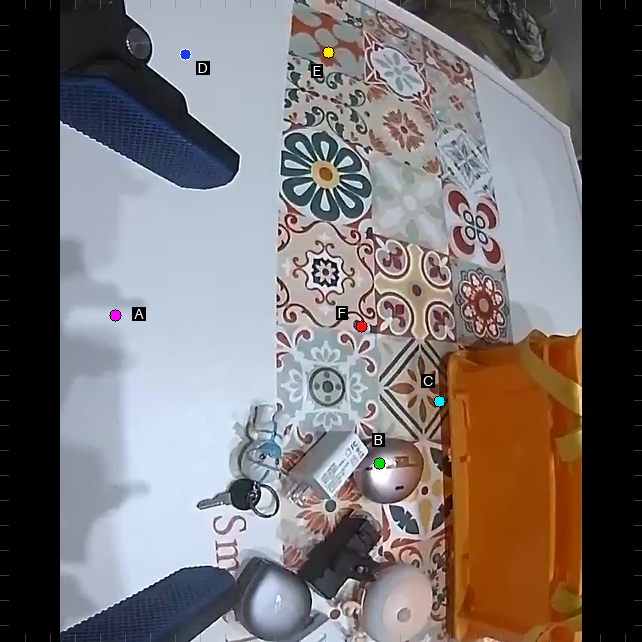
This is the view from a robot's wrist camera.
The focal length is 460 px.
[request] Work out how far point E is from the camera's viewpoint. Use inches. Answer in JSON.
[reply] {"value_in": 16.8}
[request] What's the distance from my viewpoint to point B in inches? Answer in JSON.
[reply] {"value_in": 12.9}
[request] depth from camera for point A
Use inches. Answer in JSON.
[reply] {"value_in": 11.0}
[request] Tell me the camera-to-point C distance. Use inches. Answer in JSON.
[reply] {"value_in": 16.1}
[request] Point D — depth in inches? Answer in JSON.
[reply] {"value_in": 13.4}
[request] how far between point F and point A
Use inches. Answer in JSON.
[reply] {"value_in": 7.6}
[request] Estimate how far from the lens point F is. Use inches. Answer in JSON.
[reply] {"value_in": 14.9}
